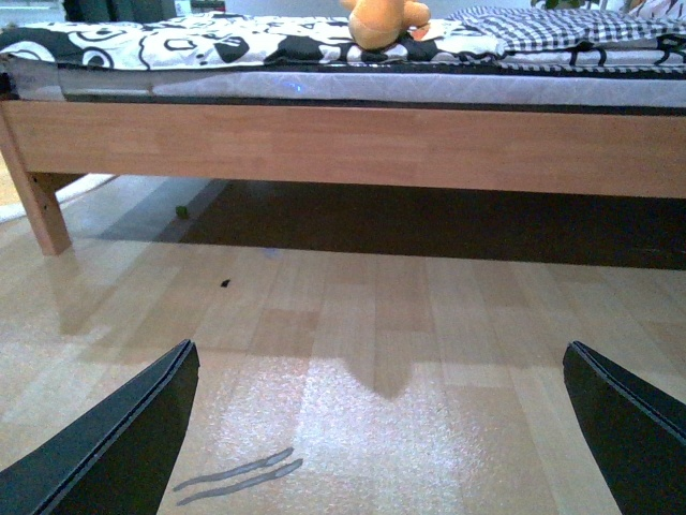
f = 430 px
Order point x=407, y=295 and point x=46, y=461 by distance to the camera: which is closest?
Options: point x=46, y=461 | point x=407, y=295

point x=46, y=461

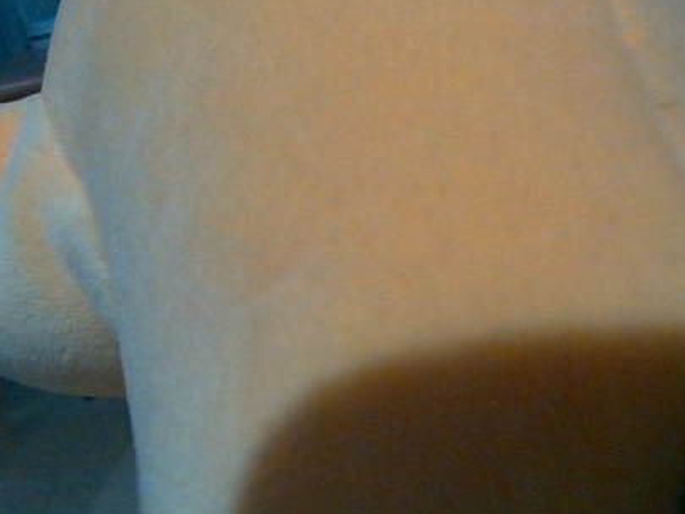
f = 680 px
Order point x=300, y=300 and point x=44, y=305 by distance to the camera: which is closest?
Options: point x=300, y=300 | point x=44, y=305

point x=300, y=300

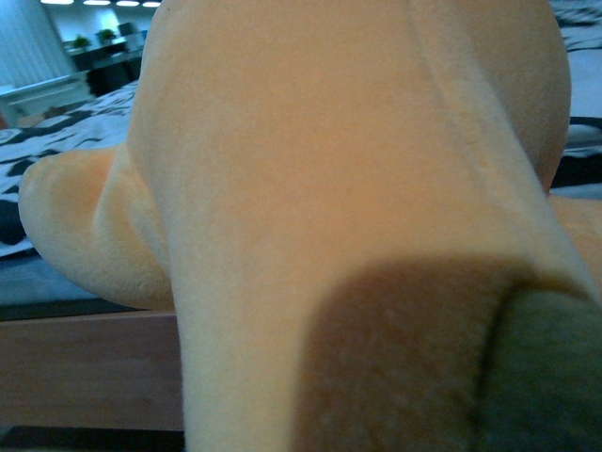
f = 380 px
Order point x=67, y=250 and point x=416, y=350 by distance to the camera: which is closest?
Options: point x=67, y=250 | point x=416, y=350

point x=416, y=350

